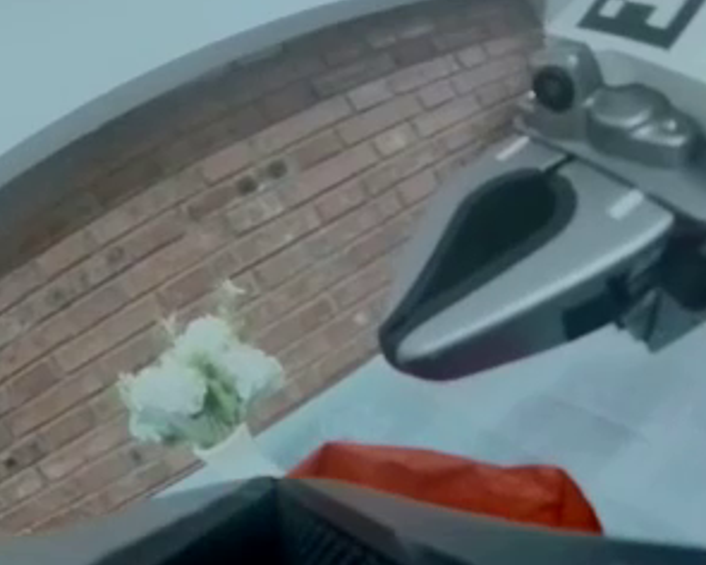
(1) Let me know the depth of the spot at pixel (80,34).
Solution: about 422 mm
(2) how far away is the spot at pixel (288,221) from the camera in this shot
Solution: about 723 mm
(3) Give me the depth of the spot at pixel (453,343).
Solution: about 125 mm
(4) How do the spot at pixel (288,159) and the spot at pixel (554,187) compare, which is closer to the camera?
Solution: the spot at pixel (554,187)
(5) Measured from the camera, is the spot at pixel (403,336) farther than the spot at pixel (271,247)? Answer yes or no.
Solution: no
